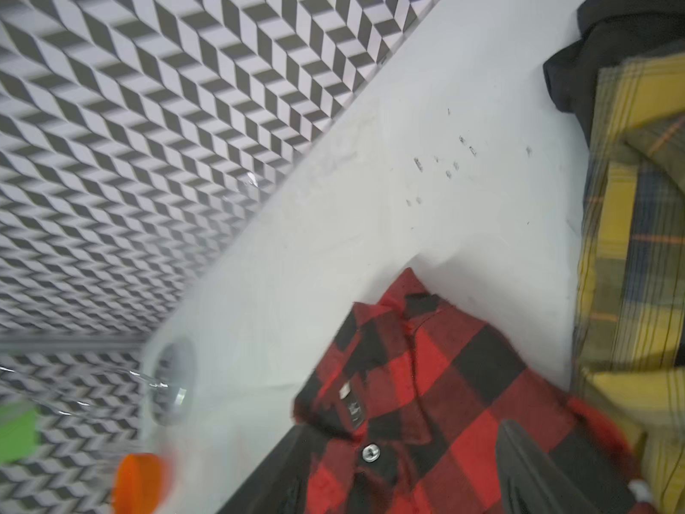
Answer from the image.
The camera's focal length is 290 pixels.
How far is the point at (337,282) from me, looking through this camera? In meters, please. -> approx. 0.348 m
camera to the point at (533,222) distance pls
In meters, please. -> approx. 0.224 m
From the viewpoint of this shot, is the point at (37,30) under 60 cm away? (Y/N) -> Y
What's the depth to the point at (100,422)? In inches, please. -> approx. 28.2 in
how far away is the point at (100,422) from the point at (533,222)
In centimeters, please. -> approx. 95.3 cm
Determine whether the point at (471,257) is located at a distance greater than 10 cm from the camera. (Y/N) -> Y
